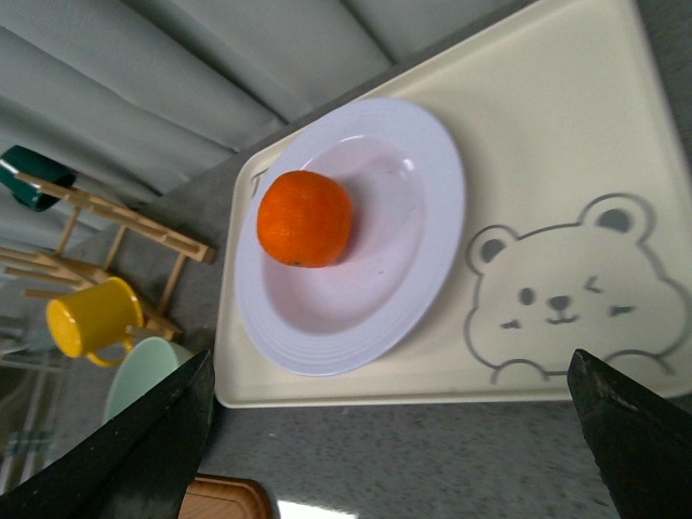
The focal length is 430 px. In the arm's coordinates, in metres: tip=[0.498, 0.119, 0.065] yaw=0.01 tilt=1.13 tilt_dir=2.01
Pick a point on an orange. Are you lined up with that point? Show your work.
Orange: pixel (306, 210)
Going straight down, the gripper lands at: (581, 422)
Offset right in the picture ≈ -0.136 m
Offset up in the picture ≈ 0.144 m
Picture right, in the arm's axes = (cos(yaw), sin(yaw)) = (cos(0.01), sin(0.01)) = (1.000, 0.010)
Picture up, in the arm's axes = (-sin(yaw), cos(yaw)) = (-0.010, 1.000)
Move = offset right * picture right + offset up * picture up = -0.136 * (1.000, 0.010) + 0.144 * (-0.010, 1.000) = (-0.137, 0.143) m
Target = tip + move = (0.498, 0.119) + (-0.137, 0.143) = (0.361, 0.262) m
Distance to move = sqrt((-0.137)^2 + 0.143^2) = 0.198 m
Lined up (within 0.02 m)? 0.198 >= 0.02, so no
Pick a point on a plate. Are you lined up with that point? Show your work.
Plate: pixel (325, 321)
Going straight down, the gripper lands at: (581, 422)
Offset right in the picture ≈ -0.166 m
Offset up in the picture ≈ 0.082 m
Picture right, in the arm's axes = (cos(yaw), sin(yaw)) = (cos(0.01), sin(0.01)) = (1.000, 0.010)
Picture up, in the arm's axes = (-sin(yaw), cos(yaw)) = (-0.010, 1.000)
Move = offset right * picture right + offset up * picture up = -0.166 * (1.000, 0.010) + 0.082 * (-0.010, 1.000) = (-0.167, 0.080) m
Target = tip + move = (0.498, 0.119) + (-0.167, 0.080) = (0.331, 0.199) m
Distance to move = sqrt((-0.167)^2 + 0.080^2) = 0.185 m
Lined up (within 0.02 m)? 0.185 >= 0.02, so no
